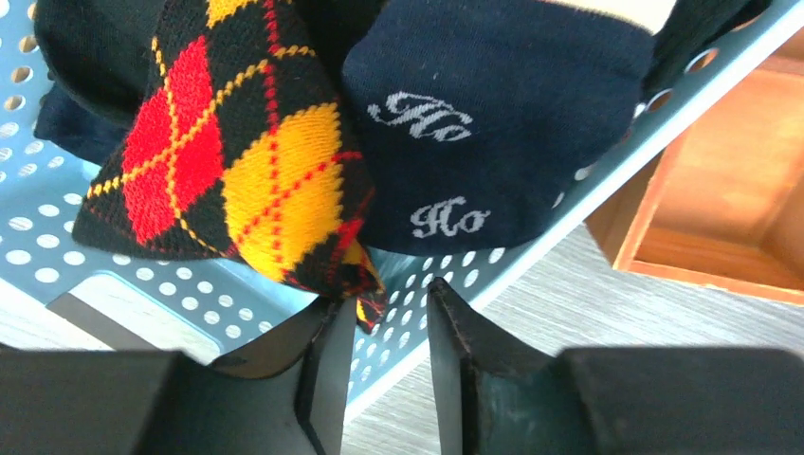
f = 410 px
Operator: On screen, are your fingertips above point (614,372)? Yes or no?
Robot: Yes.
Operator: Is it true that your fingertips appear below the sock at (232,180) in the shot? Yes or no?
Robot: Yes.
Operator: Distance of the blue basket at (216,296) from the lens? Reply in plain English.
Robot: It's roughly 24.8 cm from the lens.
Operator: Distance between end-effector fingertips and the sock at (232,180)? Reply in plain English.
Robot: About 6.9 cm from the sock at (232,180).
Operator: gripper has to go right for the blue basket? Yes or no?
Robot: no
